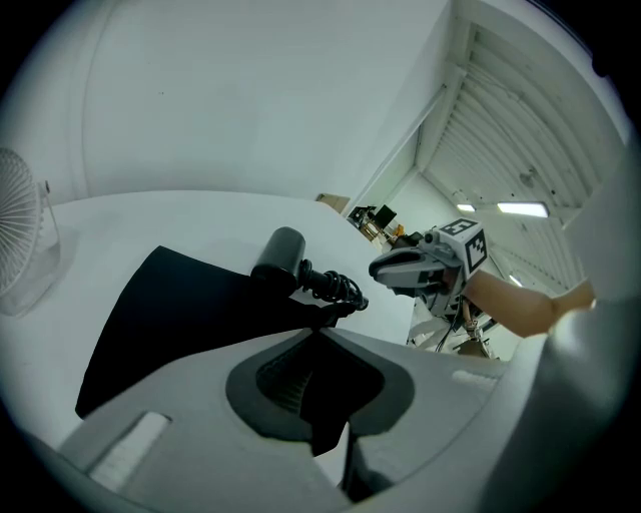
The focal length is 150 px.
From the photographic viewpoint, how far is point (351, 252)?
496mm

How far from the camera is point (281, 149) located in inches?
19.97

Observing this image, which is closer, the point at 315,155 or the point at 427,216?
the point at 315,155

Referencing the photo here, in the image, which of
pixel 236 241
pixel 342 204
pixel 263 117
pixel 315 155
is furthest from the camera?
pixel 342 204

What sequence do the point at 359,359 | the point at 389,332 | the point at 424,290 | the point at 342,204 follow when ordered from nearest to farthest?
the point at 359,359
the point at 424,290
the point at 389,332
the point at 342,204

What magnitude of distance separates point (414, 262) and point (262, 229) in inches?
12.36

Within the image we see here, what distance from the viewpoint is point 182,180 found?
31.8cm

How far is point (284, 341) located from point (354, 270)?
366 millimetres

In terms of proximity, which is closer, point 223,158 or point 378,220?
point 223,158

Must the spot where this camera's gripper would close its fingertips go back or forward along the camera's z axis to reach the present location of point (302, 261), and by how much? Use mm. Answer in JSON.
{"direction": "forward", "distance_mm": 137}

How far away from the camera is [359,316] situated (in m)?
0.306

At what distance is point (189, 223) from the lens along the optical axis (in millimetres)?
238

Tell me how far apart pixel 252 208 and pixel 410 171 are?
14.986ft

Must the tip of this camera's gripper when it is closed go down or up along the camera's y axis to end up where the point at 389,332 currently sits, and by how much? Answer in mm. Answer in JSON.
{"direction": "down", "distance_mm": 132}

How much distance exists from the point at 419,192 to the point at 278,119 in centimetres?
443.0

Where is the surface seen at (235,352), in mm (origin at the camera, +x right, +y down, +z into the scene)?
(-45, 55, 70)

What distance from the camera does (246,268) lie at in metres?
0.251

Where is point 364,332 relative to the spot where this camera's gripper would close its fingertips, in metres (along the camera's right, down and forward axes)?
(0.087, 0.106, 0.170)

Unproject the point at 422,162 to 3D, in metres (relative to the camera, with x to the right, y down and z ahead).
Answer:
(2.565, -2.235, 2.950)

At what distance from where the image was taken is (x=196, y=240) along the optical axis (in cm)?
22.6

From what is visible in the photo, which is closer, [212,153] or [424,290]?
[424,290]

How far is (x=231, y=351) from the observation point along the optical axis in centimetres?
7.0

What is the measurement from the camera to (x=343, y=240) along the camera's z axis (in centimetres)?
53.0

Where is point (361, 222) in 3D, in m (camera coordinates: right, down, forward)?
(0.858, -0.609, 2.882)

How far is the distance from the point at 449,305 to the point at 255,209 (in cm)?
47.6

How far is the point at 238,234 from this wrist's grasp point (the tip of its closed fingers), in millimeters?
266

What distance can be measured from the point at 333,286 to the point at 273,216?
26.5 centimetres
